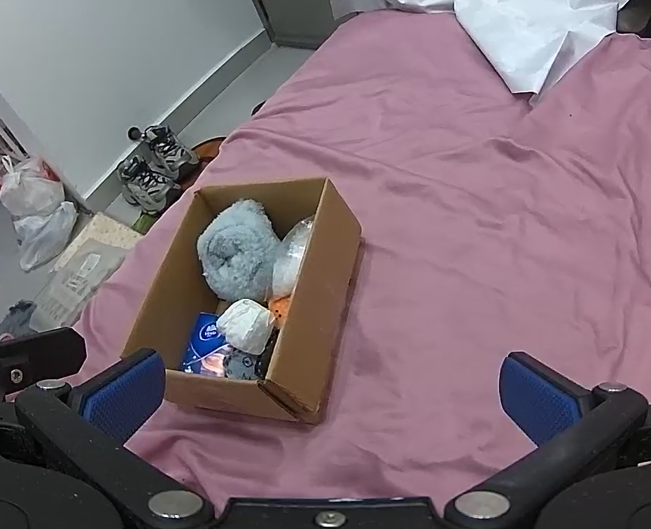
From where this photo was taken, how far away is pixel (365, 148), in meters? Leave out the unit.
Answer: 0.624
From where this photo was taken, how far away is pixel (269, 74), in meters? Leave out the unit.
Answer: 1.767
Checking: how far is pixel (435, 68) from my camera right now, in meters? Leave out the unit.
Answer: 0.673
